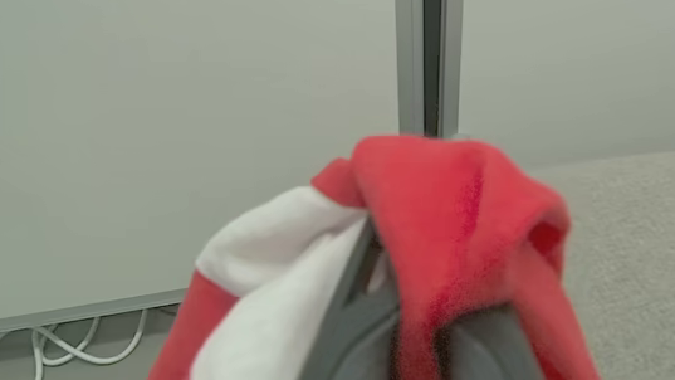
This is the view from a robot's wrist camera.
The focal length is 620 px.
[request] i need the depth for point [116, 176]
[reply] 0.707 metres or so.
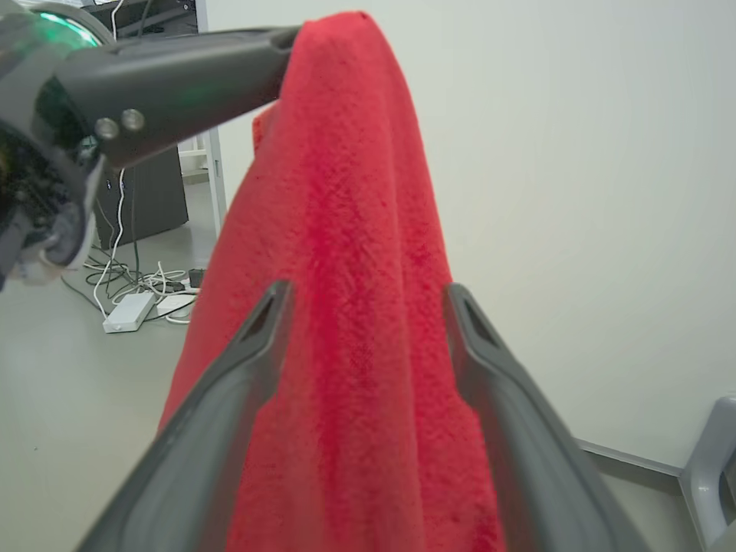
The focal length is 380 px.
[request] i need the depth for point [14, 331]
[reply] 1.111 metres or so.
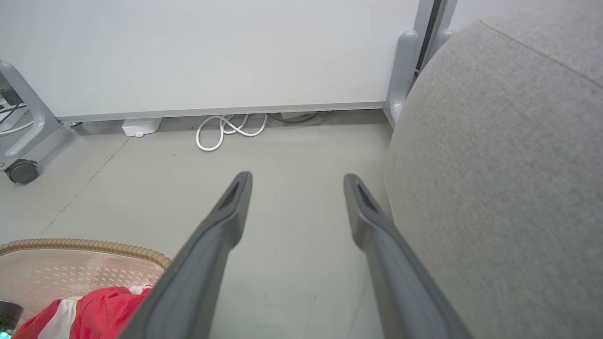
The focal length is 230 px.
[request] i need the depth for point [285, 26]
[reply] 0.465 metres or so.
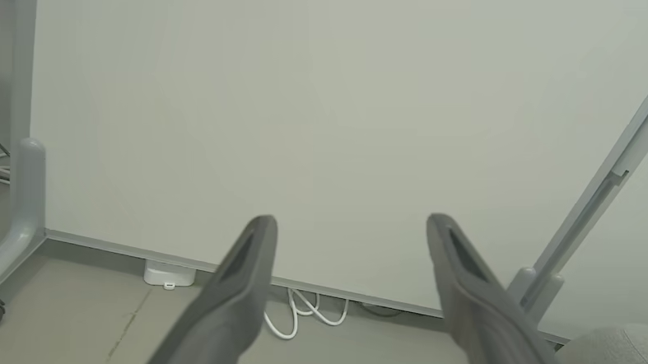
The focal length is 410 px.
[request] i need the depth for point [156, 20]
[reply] 0.606 metres or so.
